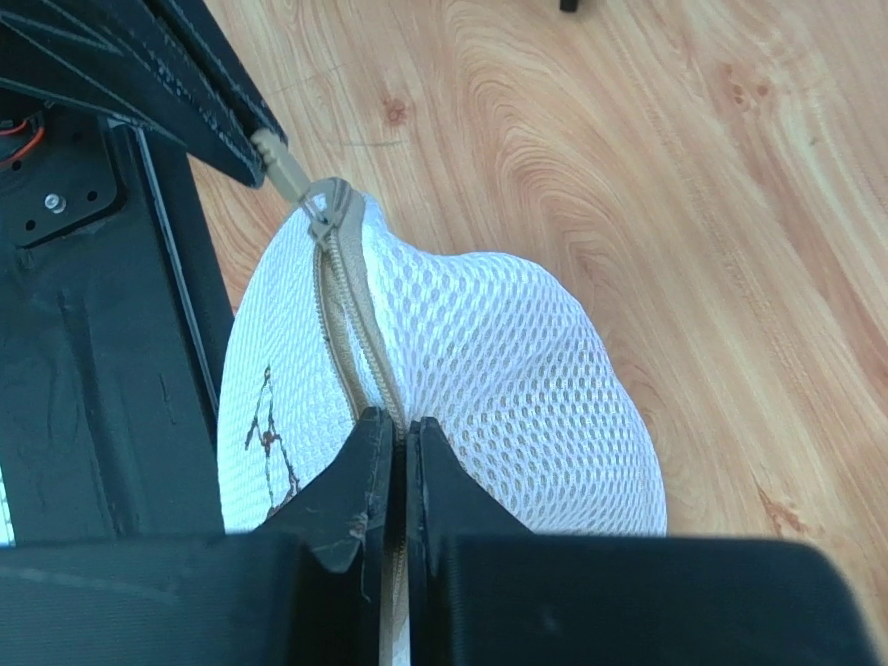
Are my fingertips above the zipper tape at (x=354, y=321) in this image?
no
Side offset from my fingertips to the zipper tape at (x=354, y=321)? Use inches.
0.4 inches to the left
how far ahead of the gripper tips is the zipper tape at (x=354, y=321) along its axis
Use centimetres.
1.4 centimetres
